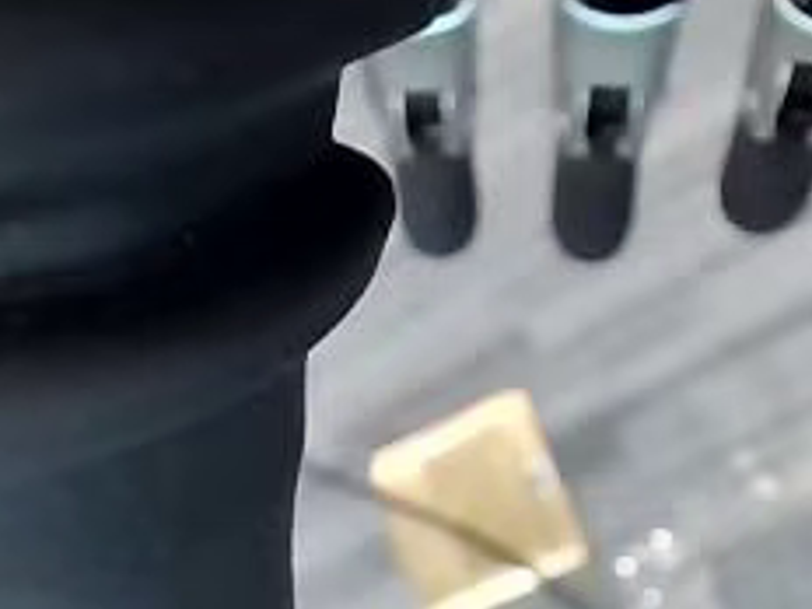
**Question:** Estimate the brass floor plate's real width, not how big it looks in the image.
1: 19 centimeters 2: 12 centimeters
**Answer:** 2: 12 centimeters

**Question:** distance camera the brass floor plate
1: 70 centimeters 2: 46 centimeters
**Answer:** 1: 70 centimeters

